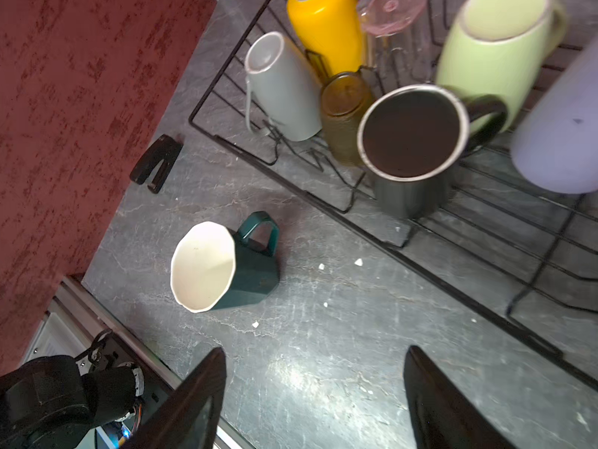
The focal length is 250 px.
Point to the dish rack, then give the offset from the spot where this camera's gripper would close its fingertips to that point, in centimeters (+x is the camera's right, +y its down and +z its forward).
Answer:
(458, 283), offset (16.2, 0.8, 16.0)

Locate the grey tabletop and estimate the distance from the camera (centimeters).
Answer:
(344, 322), 29.4 centimeters

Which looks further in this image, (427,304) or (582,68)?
(427,304)

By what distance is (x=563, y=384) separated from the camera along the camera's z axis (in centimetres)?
20.6

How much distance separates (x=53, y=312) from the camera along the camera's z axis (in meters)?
0.54

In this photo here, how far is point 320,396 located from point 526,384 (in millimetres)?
197

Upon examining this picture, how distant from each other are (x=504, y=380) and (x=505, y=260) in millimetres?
103

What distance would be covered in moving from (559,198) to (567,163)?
0.07m

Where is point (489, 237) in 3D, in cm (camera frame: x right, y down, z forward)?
(20.0, 1.2, 25.4)

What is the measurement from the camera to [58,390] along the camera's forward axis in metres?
0.29

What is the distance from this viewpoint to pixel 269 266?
12.16 inches

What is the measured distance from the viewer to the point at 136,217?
508 millimetres

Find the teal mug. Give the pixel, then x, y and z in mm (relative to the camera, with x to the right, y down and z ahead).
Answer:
[236,268], at (-58, 38, 239)

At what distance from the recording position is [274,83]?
10.64 inches

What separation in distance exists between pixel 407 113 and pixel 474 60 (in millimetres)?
63

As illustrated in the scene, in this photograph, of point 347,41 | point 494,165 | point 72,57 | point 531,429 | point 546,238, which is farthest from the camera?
point 72,57

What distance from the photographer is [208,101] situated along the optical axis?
507 millimetres

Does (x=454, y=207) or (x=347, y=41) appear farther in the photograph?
(x=347, y=41)

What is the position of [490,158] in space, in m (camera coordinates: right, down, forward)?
(0.215, -0.069, 0.271)

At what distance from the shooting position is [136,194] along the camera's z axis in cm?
52.6

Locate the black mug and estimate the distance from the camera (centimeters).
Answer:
(411,131), 19.0 centimeters
